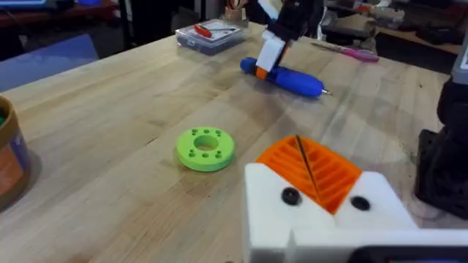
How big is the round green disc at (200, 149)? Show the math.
Real span ≈ 8.4 cm
Edges: (177, 149), (233, 149)
Apparent span = 233 - 177 = 56 px
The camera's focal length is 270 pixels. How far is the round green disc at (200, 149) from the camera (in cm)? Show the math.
Distance = focal length * real span / apparent span = 270 * 8.4 / 56 = 40.5 cm
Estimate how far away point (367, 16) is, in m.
1.763
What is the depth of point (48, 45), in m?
1.430
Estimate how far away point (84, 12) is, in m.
1.343
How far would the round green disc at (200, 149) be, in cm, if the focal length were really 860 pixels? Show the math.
Distance = focal length * real span / apparent span = 860 * 8.4 / 56 = 129.0 cm
